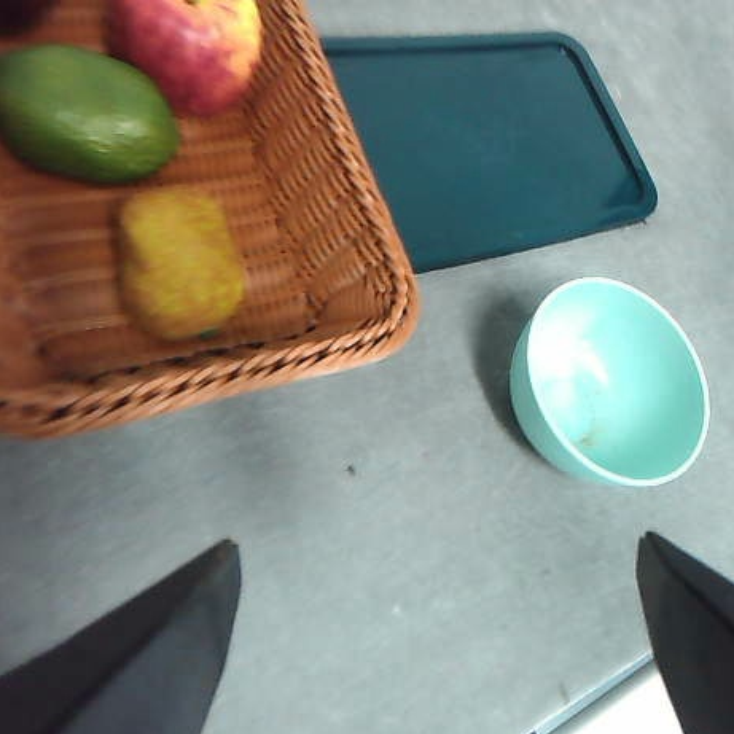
To line the gripper up with the green fruit located at (77, 112) in its own frame, it must move 71 millimeters up.
Relative to the end effector, the yellowish fruit located at (180, 263) falls on the left.
To line the gripper up with the red-yellow apple located at (191, 42), it needs to move 116 millimeters to the left.
To grasp the brown wicker basket located at (319, 190), the jaws have to slide left.
The arm's lateral step to align the jaws with the green fruit located at (77, 112) is 156 millimeters to the left.
The axial distance from the jaws to the green fruit located at (77, 112) is 226 millimeters.
